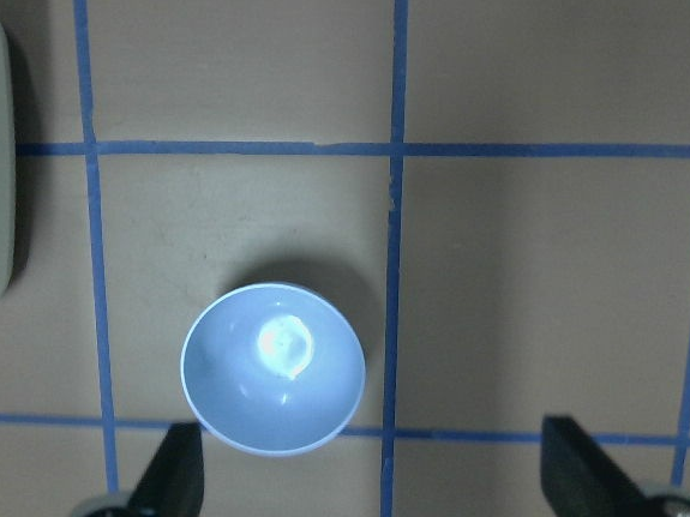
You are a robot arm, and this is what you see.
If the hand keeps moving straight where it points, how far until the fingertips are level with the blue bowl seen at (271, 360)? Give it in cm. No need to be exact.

28 cm

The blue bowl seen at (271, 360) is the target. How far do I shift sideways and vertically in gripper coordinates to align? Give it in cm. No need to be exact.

left by 6 cm / down by 8 cm

